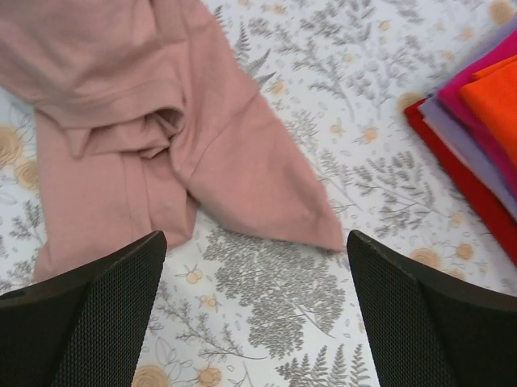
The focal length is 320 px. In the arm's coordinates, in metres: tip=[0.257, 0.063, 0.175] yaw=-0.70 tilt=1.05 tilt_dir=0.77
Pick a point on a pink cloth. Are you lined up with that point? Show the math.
Pink cloth: at (151, 118)
Spot straight below the gripper: (229, 244)
Gap right in the image ≈ -0.074 m
Gap up in the image ≈ 0.106 m
Image right, in the arm's axes = (cos(yaw), sin(yaw)) = (cos(-0.70), sin(-0.70)) = (0.765, -0.644)
Image up, in the arm's axes = (-sin(yaw), cos(yaw)) = (0.644, 0.765)
Move = gap right × image right + gap up × image up = -0.074 × (0.765, -0.644) + 0.106 × (0.644, 0.765) = (0.012, 0.129) m
New position = tip + move = (0.257, 0.063) + (0.012, 0.129) = (0.269, 0.192) m
Length of the move = √(0.012² + 0.129²) = 0.130 m
Lined up (within 0.02 m)? 0.130 ≥ 0.02, so no
